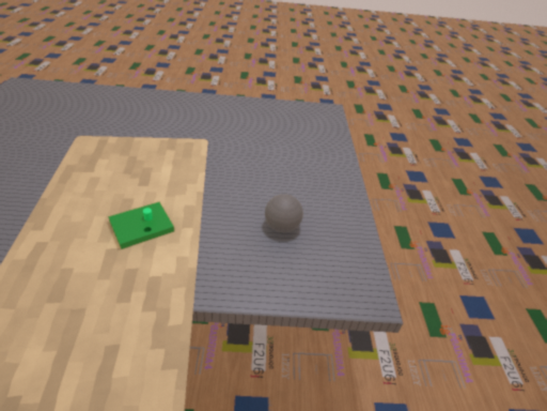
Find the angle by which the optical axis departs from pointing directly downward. Approx. 49°
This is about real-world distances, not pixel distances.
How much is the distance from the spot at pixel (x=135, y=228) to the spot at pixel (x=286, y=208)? Approx. 9.9 inches
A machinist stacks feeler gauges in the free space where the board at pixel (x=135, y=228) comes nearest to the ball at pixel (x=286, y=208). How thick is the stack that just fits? Approx. 6.1 inches
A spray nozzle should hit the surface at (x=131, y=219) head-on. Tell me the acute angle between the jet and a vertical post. Approx. 0°
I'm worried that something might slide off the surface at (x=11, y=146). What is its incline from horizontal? Approx. 0°
